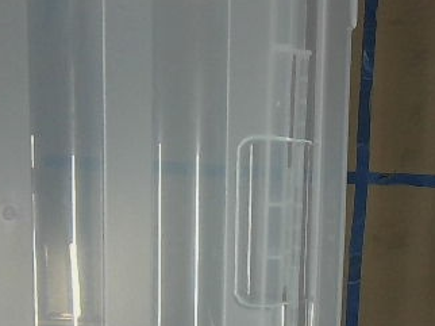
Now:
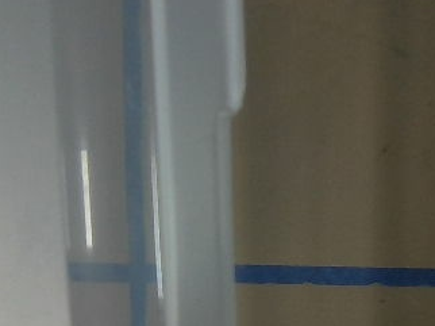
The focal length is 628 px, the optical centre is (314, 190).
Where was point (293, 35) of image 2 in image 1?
out of view
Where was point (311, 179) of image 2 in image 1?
out of view
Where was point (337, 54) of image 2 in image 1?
out of view
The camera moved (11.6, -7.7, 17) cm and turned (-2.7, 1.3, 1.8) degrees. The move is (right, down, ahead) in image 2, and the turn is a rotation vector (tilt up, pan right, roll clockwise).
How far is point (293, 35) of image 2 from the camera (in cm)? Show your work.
Match in image 1: out of view, so can't triangulate
Estimated depth ≈ 30.7 cm
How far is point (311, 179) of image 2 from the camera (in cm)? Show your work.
Match in image 1: out of view, so can't triangulate
Estimated depth ≈ 31.9 cm
